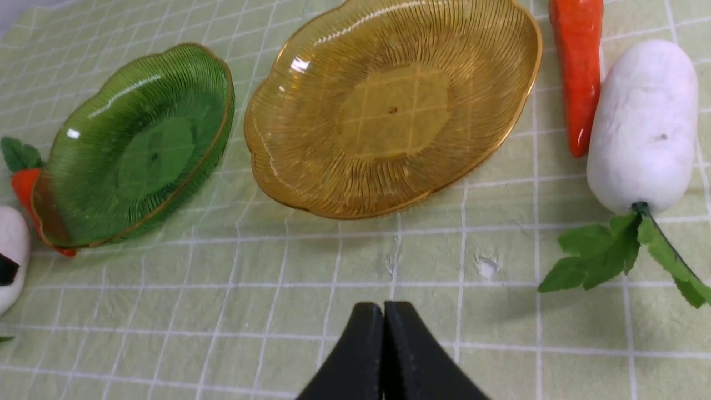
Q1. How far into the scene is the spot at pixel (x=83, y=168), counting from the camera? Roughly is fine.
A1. 0.57m

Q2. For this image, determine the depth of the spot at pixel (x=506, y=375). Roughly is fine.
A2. 0.30m

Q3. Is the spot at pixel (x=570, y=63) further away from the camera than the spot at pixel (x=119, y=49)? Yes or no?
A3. No

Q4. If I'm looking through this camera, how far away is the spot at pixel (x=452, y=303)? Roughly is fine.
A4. 0.33m

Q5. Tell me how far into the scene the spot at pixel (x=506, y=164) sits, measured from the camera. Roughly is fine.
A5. 0.37m

